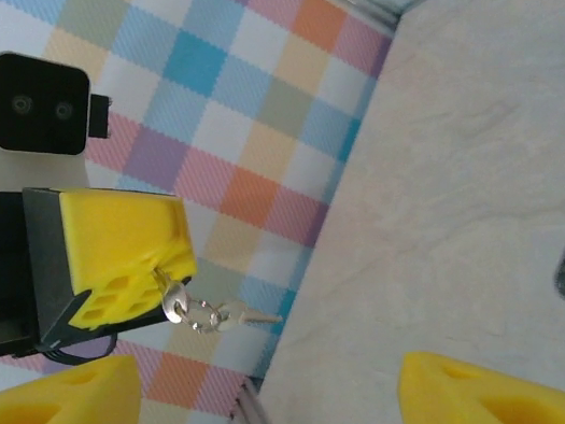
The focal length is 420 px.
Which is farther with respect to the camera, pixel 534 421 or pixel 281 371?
pixel 281 371

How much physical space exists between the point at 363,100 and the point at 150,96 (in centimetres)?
39.8

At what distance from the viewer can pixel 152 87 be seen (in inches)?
27.20

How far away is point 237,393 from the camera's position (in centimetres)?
77.2

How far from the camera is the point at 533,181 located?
378 mm

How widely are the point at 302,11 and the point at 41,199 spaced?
73.2 centimetres

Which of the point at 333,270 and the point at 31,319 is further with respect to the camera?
the point at 333,270

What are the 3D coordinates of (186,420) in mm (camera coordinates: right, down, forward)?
(-172, 373, 742)

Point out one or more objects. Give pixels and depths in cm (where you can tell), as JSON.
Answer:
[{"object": "checked wall", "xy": [244, 85], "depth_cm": 74.4}, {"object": "small ring", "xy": [203, 319]}]

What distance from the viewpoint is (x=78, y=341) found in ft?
0.550

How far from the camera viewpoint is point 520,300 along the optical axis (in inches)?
13.60

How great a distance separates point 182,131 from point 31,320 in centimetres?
57.6

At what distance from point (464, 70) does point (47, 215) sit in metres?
0.522

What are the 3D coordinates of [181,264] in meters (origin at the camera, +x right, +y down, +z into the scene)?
(-0.037, 0.019, 0.151)

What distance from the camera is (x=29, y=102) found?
17.9 centimetres

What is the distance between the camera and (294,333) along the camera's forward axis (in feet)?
2.199

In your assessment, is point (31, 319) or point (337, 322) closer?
point (31, 319)

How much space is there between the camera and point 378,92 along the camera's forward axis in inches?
28.55
